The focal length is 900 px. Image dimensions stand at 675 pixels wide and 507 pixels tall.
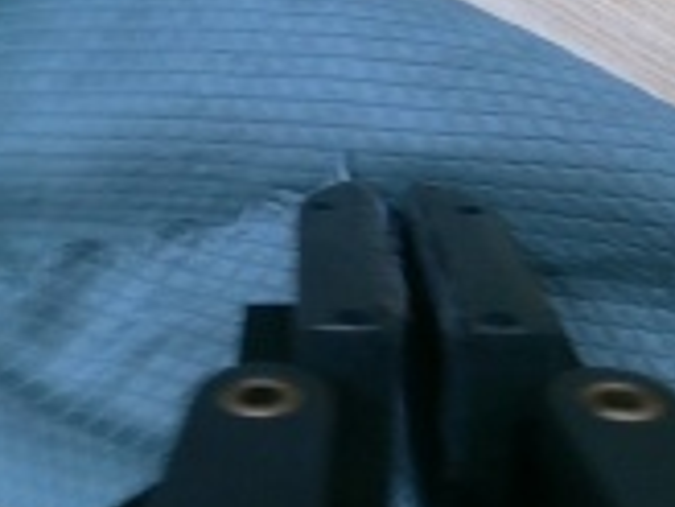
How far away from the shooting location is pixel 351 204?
0.313ft

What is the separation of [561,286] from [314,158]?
3.3 centimetres

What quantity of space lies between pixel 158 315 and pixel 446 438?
0.04m

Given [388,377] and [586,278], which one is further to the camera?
[586,278]

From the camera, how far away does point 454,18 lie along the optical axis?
0.11m

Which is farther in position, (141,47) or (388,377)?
(141,47)

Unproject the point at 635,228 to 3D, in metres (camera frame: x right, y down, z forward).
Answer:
(0.033, -0.003, 0.100)

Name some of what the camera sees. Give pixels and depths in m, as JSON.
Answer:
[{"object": "cloth", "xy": [203, 72], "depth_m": 0.116}]

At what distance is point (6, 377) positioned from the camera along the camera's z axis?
108 mm

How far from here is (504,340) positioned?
0.241 ft

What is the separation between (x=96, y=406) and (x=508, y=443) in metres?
0.05

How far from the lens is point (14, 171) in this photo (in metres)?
0.12

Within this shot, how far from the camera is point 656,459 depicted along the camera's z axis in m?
0.06

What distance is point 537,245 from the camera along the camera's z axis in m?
0.10

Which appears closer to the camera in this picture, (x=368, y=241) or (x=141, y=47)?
(x=368, y=241)

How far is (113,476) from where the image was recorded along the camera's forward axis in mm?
104

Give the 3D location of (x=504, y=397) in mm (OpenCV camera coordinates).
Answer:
(14, 12, 74)

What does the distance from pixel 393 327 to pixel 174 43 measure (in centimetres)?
6.3
